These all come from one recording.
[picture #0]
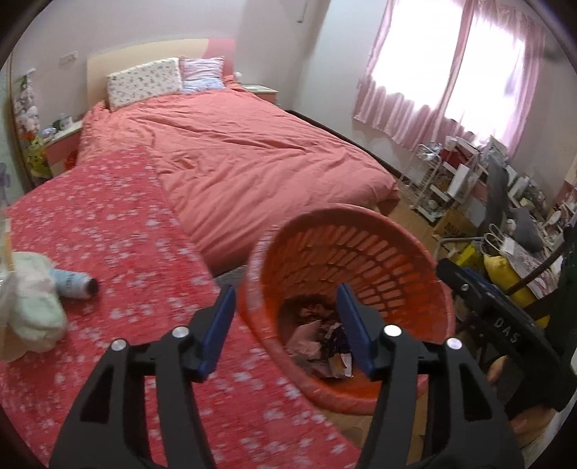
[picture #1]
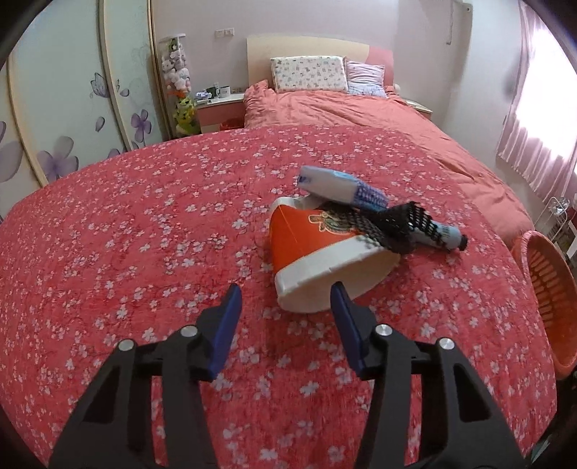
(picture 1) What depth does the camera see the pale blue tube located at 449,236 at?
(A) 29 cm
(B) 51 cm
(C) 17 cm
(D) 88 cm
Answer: C
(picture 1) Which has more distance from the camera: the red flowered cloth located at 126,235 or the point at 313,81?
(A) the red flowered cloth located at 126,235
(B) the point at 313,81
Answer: B
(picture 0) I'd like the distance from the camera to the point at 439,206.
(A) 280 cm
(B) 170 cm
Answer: B
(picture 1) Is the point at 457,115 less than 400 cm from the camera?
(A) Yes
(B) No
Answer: A
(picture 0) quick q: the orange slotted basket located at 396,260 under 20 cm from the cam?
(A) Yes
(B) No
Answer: B
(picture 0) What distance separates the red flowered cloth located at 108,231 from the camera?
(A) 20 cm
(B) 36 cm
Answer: A
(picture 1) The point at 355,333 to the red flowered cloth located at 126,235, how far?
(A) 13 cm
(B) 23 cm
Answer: B
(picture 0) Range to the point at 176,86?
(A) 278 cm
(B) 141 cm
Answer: B
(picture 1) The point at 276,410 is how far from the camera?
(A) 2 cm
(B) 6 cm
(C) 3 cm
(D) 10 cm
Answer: D
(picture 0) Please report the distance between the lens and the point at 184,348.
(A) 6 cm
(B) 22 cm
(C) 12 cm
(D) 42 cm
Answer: A
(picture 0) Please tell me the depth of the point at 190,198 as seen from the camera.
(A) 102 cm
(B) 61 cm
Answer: B
